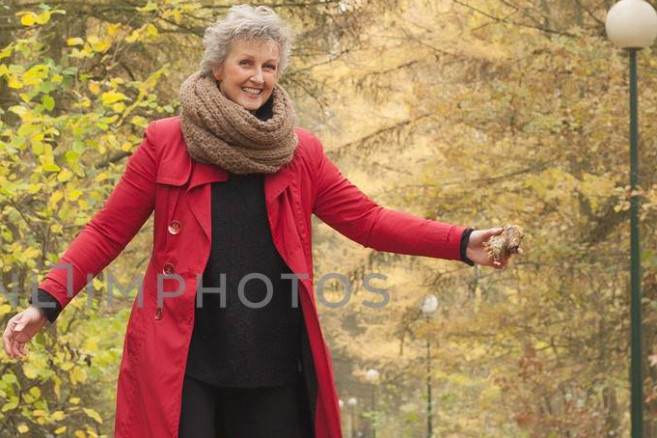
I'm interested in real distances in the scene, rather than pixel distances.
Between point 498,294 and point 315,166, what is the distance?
19591mm

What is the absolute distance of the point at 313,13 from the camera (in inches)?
596

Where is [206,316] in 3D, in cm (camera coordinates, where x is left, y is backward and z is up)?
(44, -478, -35)

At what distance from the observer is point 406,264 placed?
2232 centimetres

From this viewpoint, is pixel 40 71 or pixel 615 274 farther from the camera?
pixel 615 274

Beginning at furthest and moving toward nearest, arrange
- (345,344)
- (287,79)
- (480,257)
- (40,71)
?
(345,344) → (287,79) → (40,71) → (480,257)

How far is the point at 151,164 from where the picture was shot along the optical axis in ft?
16.1

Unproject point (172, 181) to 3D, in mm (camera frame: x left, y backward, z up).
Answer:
(565, -4804, 135)

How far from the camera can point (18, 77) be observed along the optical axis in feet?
28.5

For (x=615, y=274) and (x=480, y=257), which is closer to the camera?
(x=480, y=257)

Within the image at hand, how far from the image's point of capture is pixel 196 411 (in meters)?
4.73

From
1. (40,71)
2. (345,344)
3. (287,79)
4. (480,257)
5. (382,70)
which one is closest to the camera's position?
(480,257)

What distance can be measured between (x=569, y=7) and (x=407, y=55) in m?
2.62

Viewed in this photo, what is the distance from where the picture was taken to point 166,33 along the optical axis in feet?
47.6

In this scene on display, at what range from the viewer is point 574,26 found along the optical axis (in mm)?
18455

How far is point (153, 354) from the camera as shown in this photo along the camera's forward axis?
4.70m

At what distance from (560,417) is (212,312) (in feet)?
57.3

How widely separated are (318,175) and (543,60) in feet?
47.5

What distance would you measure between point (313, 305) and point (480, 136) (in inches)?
603

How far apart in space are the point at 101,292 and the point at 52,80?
1.84m

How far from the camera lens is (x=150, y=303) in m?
4.77

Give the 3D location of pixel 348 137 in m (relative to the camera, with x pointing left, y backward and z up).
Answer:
(-0.32, -22.18, 1.33)

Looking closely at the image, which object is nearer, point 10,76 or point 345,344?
point 10,76
